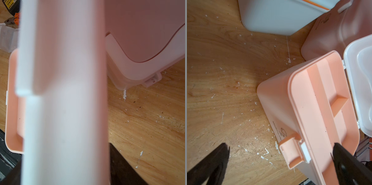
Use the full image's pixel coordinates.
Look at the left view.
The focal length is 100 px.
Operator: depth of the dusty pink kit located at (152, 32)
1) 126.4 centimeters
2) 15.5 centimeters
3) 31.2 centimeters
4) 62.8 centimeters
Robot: 2
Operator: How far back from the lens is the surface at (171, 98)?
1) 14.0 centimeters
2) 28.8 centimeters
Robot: 2
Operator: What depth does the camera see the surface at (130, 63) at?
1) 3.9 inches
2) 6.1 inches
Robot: 2
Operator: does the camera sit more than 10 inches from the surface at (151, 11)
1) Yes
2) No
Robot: 2
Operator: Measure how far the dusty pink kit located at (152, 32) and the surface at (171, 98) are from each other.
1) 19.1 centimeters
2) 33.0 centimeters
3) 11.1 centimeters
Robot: 1
